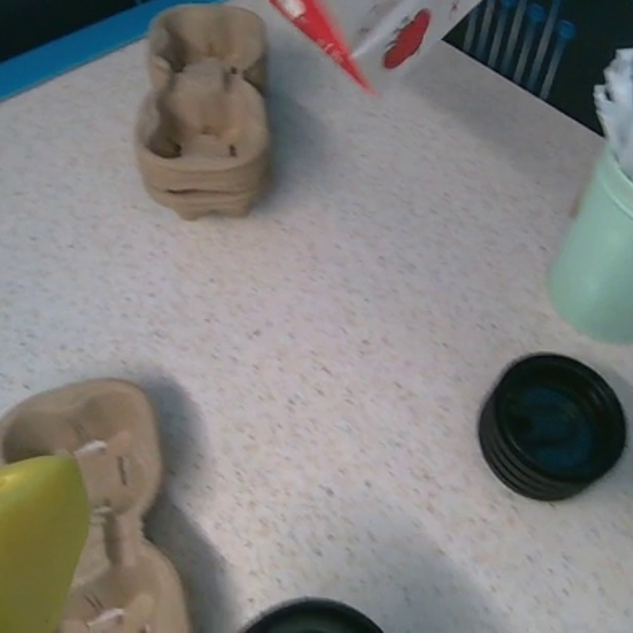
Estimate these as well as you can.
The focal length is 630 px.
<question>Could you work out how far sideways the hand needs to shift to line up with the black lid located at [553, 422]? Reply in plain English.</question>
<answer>My estimate is 11.7 cm right.</answer>
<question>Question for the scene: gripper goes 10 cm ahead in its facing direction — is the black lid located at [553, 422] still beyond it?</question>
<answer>Yes</answer>
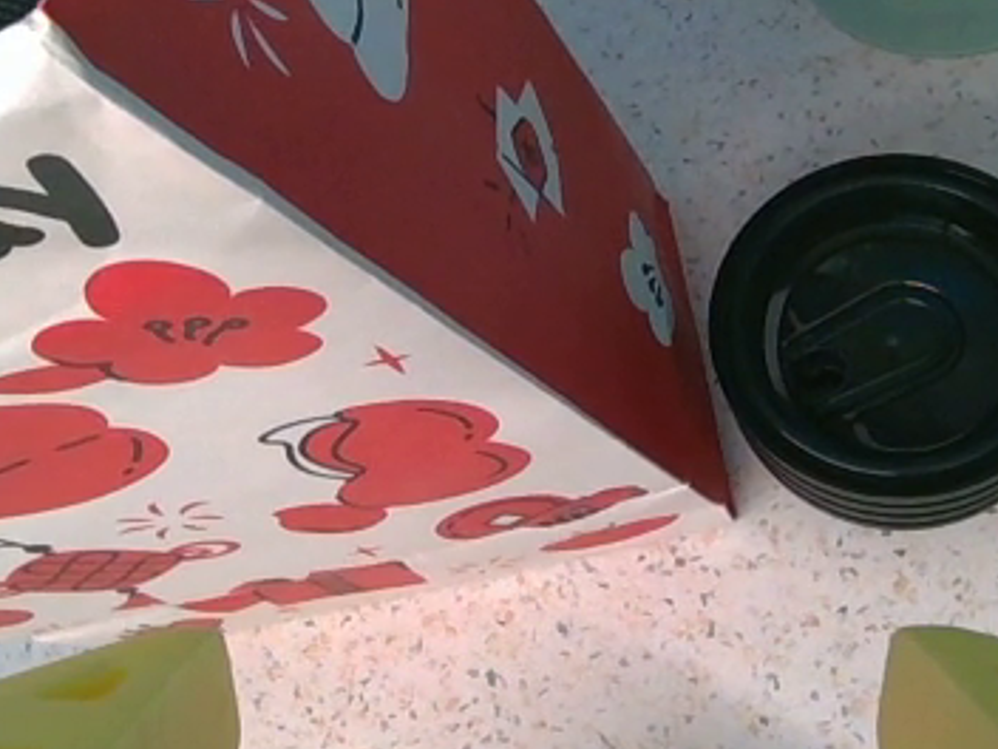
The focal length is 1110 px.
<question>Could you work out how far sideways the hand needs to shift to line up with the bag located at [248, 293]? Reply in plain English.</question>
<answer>My estimate is 4.1 cm left.</answer>
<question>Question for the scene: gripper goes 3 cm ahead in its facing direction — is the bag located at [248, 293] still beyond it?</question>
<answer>Yes</answer>
